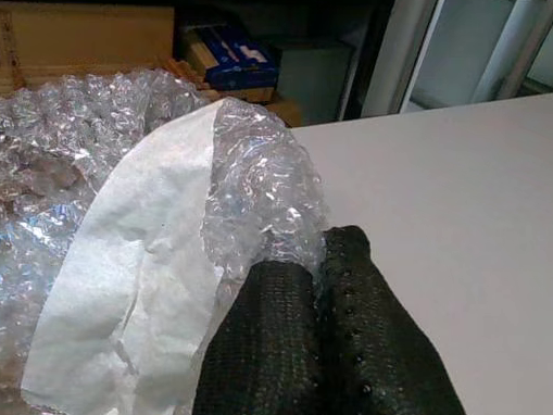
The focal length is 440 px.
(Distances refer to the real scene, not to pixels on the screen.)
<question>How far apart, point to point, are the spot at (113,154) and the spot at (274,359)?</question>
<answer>Roughly 8.3cm.</answer>
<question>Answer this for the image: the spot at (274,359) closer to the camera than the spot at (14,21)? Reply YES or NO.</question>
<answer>YES.</answer>
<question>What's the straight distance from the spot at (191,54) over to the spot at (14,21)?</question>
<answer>They're about 44.3cm apart.</answer>
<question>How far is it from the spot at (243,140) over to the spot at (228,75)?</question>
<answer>120.1cm or so.</answer>
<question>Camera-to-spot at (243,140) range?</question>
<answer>Maybe 10.7cm.</answer>
